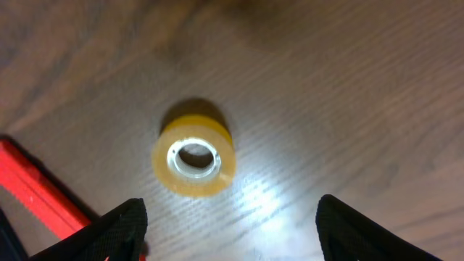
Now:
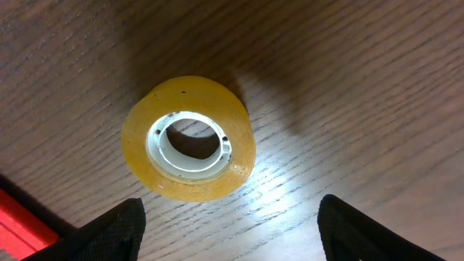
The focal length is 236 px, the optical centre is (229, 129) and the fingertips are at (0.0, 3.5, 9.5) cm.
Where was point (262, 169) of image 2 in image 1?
[242, 176]
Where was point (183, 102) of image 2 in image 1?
[191, 133]
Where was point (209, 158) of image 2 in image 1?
[206, 168]
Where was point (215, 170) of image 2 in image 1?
[210, 176]
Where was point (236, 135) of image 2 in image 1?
[224, 153]
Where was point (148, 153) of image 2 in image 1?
[168, 165]
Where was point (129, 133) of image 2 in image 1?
[156, 154]
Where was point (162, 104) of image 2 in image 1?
[177, 135]
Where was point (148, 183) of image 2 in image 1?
[167, 185]
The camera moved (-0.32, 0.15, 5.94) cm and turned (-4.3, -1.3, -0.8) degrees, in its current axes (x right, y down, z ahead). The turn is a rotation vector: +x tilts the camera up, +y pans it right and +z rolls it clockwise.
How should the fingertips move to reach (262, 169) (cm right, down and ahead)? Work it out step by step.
In image 1: (242, 176)
Lens distortion: small
Without the rotation = (242, 176) rotated by (4.3, 1.3, 0.8) degrees = (247, 158)
Parallax in x = 247 - 262 = -15 px
Pixels from centre = 247 - 229 = 18 px
Depth = (focal length * move right - pixels from centre * move ahead) / parallax = (236 * (-0.32) - 18 * 5.94) / (-15) = (-75.52 - 106.92) / (-15) = -182.44 / (-15) = 12.2 cm
Right of the camera = (x - centre x) * depth / focal length = (262 - 229) * 12.2 / 236 = 1.7 cm
Down from the camera = (y - centre y) * depth / focal length = (169 - 129) * 12.2 / 236 = 2.1 cm
Offset = (right, down, depth) - fingertips = (1.7, 2.1, 12.2) - (0.0, 3.5, 9.5) = (1.7, -1.4, 2.7) cm
Between the fingers? no
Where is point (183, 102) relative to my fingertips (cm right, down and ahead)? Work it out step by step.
In image 1: (191, 133)
Lens distortion: small, but the shift is too small to rely on once the turn is undone
Estimated depth ≈ 8.9 cm
Right of the camera = (x - centre x) * depth / focal length = (183 - 229) * 8.9 / 236 = -1.7 cm
Down from the camera = (y - centre y) * depth / focal length = (102 - 129) * 8.9 / 236 = -1.0 cm
Offset = (right, down, depth) - fingertips = (-1.7, -1.0, 8.9) - (0.0, 3.5, 9.5) = (-1.7, -4.5, -0.6) cm
Between the fingers? no
